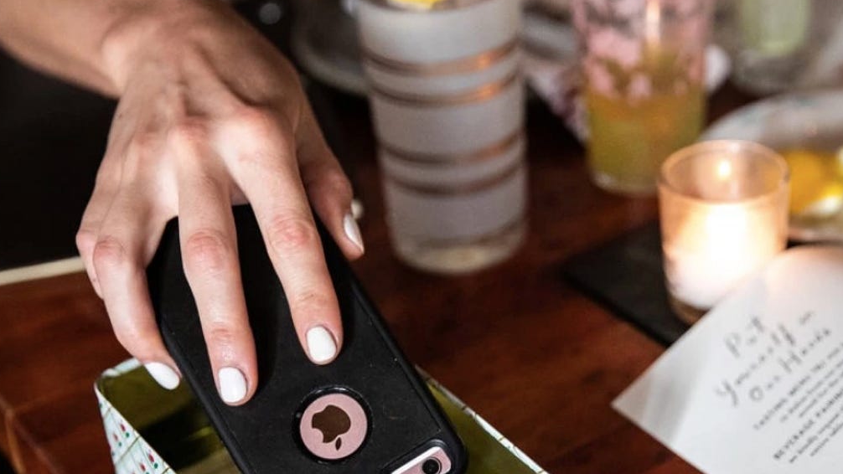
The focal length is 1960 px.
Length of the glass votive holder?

It comes to about 0.083 metres.

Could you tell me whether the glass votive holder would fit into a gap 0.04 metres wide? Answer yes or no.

no

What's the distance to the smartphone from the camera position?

The camera is 0.746 metres from the smartphone.

